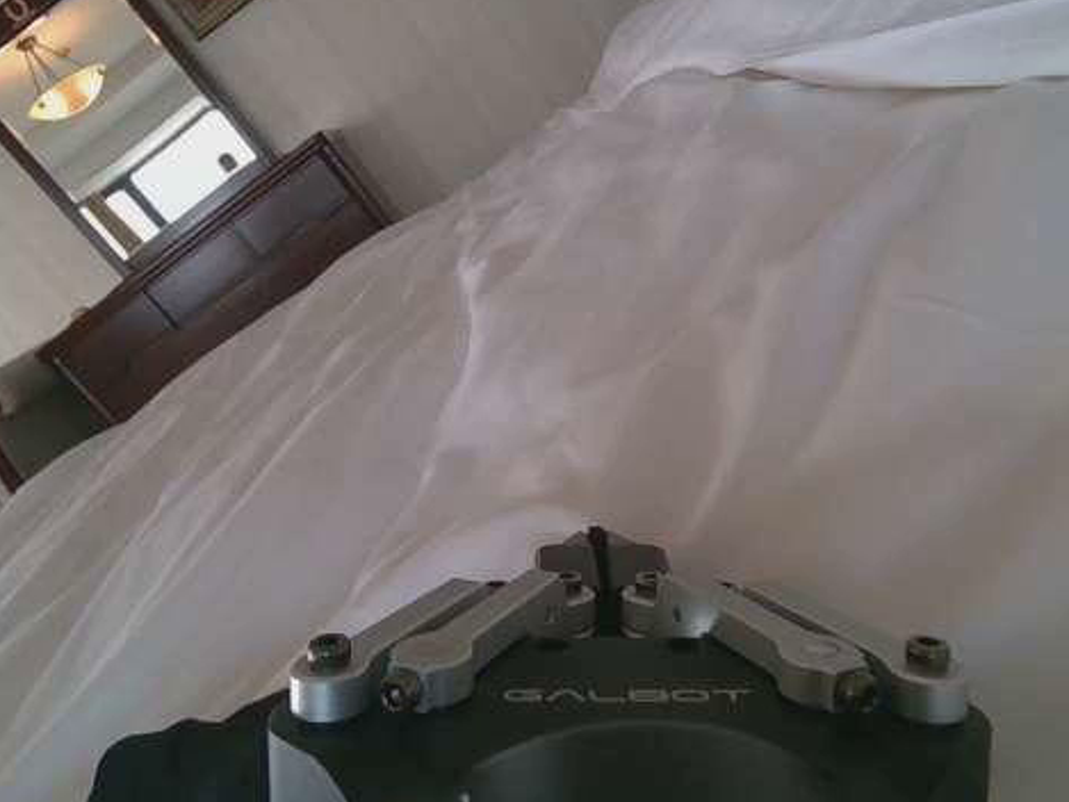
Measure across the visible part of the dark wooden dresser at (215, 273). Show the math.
Physical size ≈ 112.1 cm
Edge pixels: (73, 383), (352, 169)
Size in the image = sqrt((352 - 73)^2 + (383 - 169)^2) = 352 px
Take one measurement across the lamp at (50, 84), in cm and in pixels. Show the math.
Physical size ≈ 25.4 cm
Edge pixels: (36, 119), (65, 50)
Size in the image = sqrt((65 - 36)^2 + (119 - 50)^2) = 75 px
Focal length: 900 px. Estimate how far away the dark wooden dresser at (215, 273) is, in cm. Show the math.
Depth = focal length * physical size / size in the image = 900 * 112.1 / 352 = 286.6 cm
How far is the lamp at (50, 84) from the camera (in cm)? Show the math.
Depth = focal length * physical size / size in the image = 900 * 25.4 / 75 = 304.8 cm
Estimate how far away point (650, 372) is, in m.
0.292
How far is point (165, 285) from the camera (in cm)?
278.4
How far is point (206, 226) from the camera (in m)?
2.755
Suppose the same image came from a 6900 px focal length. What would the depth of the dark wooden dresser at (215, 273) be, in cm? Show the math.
Depth = focal length * physical size / size in the image = 6900 * 112.1 / 352 = 2197.4 cm
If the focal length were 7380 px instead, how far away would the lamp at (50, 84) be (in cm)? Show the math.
Depth = focal length * physical size / size in the image = 7380 * 25.4 / 75 = 2499.4 cm
